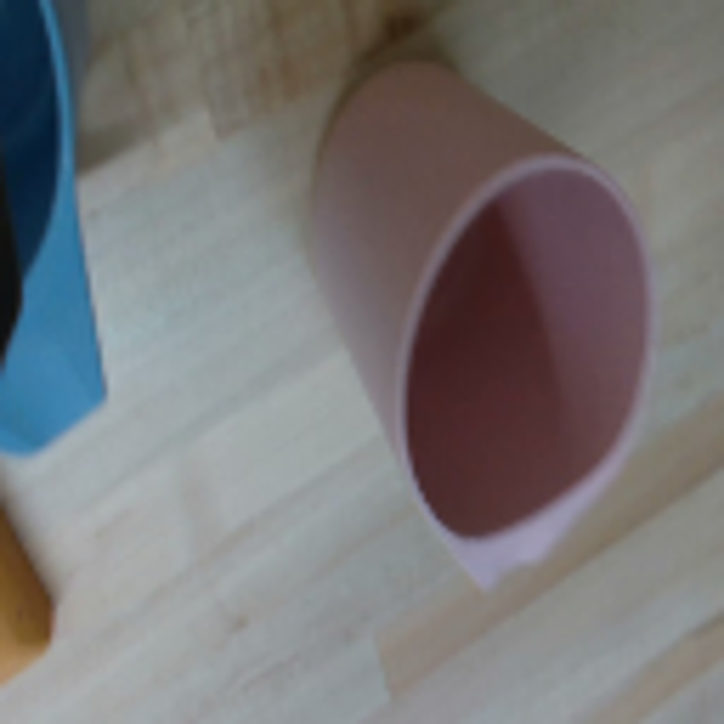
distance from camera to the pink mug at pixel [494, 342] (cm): 25.8
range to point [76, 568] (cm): 27.1
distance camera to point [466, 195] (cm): 17.9
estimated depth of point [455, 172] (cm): 18.7
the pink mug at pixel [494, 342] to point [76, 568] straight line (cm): 17.2
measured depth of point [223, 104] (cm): 23.7
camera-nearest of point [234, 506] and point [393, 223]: point [393, 223]
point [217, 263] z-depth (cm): 25.2
